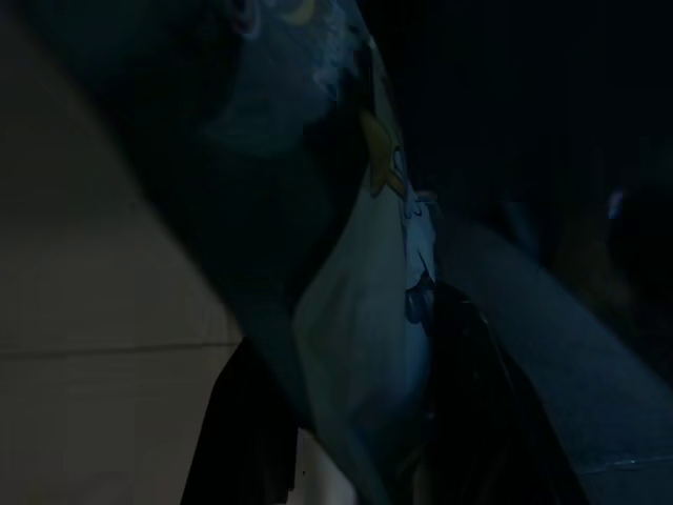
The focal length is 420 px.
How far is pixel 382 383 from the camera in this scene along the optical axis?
0.223ft

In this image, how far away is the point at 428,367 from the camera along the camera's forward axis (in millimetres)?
74

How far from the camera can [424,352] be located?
2.90 inches

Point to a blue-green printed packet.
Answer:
(347, 296)

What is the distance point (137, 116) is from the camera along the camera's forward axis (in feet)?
0.22

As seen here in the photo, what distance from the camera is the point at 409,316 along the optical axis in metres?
0.07

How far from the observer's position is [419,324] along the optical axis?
74mm

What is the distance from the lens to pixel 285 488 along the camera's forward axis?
0.08 m

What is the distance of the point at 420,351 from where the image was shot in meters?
0.07
